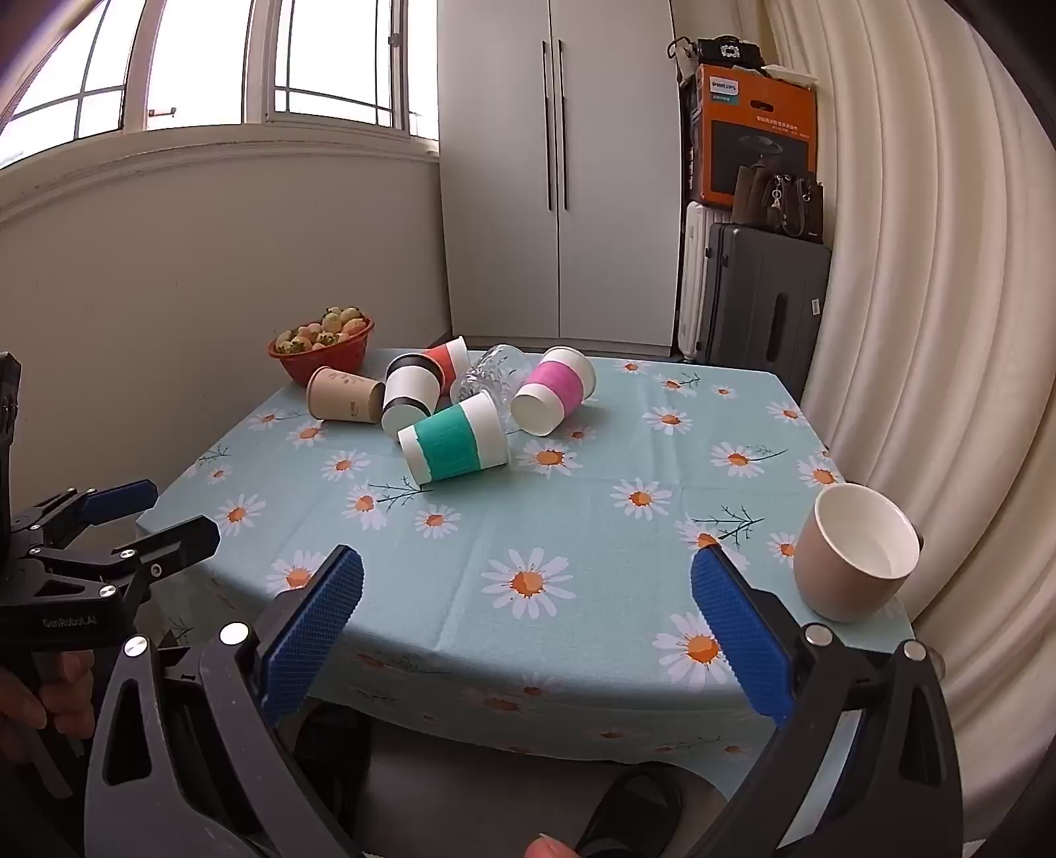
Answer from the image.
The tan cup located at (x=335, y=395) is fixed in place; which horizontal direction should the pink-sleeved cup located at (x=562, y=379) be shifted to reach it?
left

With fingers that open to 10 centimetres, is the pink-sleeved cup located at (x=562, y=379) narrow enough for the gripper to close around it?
yes

